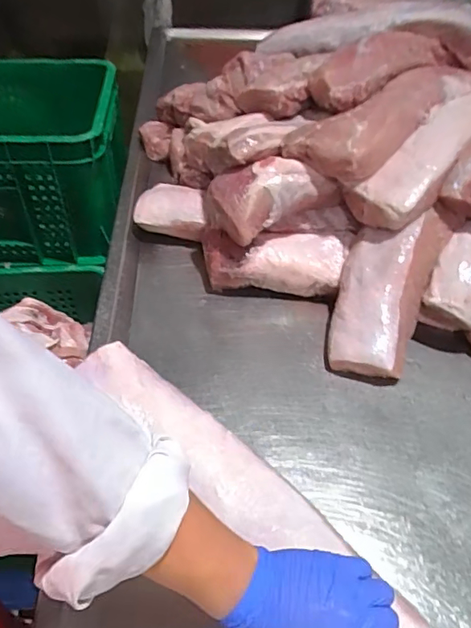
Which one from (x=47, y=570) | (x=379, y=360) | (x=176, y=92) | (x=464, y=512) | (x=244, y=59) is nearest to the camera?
(x=47, y=570)

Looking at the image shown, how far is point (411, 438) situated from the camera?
24.77 inches

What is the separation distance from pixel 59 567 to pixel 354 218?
2.100 feet

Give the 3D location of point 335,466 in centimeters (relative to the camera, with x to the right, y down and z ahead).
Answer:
(11.9, 18.1, 59.7)

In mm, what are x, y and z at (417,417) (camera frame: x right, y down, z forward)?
(237, 135, 654)

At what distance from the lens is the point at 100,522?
33.1 centimetres

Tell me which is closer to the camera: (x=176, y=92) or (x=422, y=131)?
(x=422, y=131)

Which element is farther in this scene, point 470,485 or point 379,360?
point 379,360

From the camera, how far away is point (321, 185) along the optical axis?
76.6 centimetres

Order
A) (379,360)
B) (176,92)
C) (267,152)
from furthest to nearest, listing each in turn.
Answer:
1. (176,92)
2. (267,152)
3. (379,360)

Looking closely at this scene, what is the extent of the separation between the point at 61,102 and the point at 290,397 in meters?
0.85

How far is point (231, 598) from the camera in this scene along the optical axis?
380 millimetres

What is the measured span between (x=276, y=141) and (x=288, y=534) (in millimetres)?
541

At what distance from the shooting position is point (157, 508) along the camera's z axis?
0.34 metres

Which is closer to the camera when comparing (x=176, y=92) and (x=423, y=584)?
(x=423, y=584)

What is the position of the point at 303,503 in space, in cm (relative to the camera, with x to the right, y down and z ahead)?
(7.0, 19.4, 51.6)

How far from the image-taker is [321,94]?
855 mm

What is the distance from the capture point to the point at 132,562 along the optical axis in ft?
1.10

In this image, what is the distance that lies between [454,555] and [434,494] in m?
0.07

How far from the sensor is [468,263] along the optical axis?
72.2 centimetres

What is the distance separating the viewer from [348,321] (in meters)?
0.72

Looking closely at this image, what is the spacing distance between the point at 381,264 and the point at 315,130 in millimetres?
220

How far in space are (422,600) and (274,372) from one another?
1.036ft
